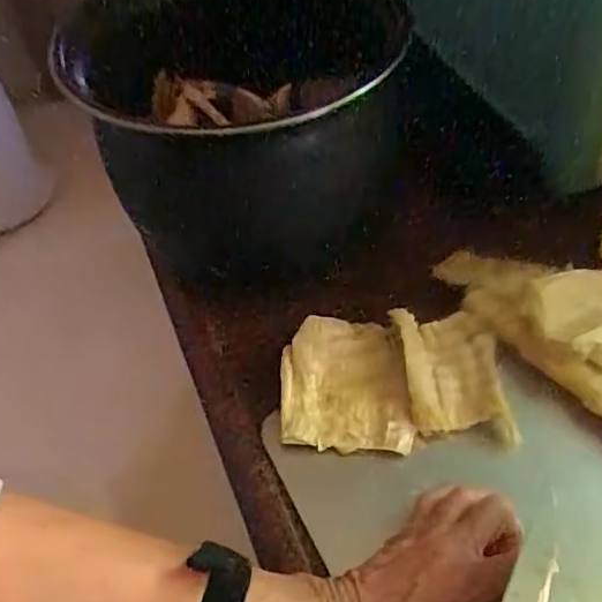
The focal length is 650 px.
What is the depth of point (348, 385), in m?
0.455
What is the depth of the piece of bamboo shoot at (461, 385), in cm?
45.6
